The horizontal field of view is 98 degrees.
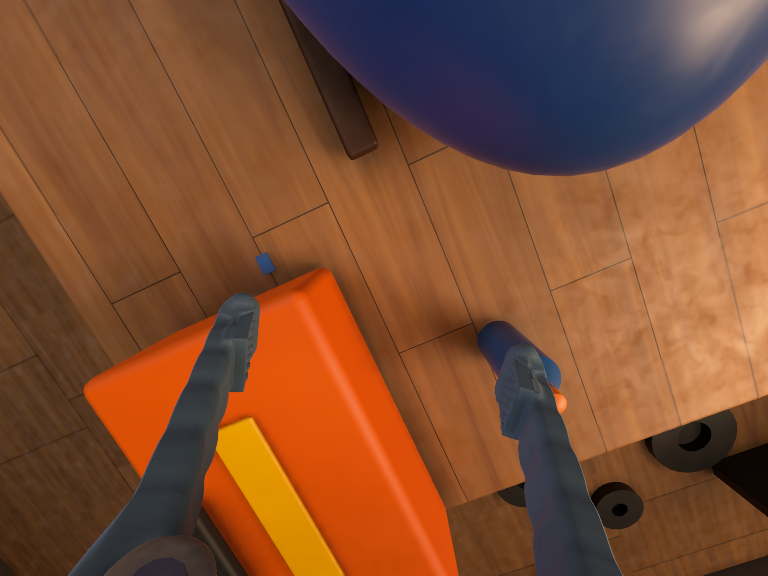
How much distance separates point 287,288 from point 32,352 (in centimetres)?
150.8

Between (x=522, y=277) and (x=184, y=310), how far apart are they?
41.7 centimetres

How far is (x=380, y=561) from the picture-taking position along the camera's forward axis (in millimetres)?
320

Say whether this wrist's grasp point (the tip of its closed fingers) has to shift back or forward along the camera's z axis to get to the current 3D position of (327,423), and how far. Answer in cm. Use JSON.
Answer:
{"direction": "forward", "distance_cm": 11.5}

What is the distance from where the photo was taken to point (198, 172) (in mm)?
381

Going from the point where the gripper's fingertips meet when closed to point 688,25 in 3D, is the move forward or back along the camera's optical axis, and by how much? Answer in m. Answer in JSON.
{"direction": "back", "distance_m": 0.038}

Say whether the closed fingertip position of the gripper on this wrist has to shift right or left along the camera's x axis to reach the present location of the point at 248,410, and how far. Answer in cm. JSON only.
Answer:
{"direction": "left", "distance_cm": 11.6}

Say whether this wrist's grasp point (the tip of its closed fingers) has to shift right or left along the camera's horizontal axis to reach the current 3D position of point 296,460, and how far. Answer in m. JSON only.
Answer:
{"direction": "left", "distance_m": 0.077}

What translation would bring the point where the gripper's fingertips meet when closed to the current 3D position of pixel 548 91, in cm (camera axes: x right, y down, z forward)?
(8.1, -12.5, -1.2)

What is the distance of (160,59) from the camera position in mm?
357

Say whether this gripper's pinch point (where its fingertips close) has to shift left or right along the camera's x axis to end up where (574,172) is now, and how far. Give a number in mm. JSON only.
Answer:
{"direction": "right", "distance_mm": 124}

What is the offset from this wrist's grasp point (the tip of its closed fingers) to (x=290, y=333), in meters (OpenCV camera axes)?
(-0.075, 0.007, 0.098)

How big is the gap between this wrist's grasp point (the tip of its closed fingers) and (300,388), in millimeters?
140

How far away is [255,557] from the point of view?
1.052 ft

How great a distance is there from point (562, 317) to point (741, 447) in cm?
151.5

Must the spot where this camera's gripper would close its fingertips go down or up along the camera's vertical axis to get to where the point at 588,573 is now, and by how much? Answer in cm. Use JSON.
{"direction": "down", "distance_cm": 3.1}

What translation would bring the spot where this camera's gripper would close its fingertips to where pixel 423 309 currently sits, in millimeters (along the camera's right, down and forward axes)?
(50, -3, 238)

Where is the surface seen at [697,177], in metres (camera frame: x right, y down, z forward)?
(0.352, -0.124, 0.376)

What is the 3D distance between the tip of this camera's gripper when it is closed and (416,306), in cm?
24.1

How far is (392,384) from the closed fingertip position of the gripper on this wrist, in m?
0.277
